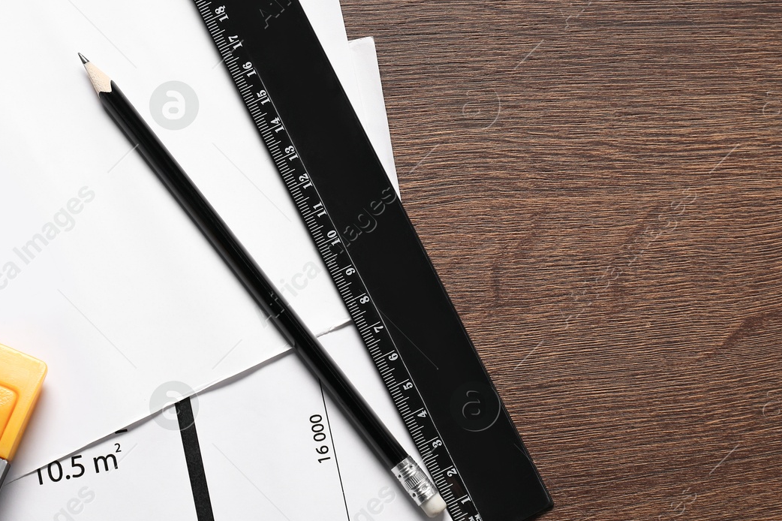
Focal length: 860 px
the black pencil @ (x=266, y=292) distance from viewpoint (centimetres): 27
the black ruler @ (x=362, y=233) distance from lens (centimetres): 28
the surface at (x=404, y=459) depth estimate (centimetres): 27
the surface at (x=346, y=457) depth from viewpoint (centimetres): 28
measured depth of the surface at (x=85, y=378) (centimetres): 27
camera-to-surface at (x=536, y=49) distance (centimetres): 29
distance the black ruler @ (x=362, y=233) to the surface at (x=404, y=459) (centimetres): 7
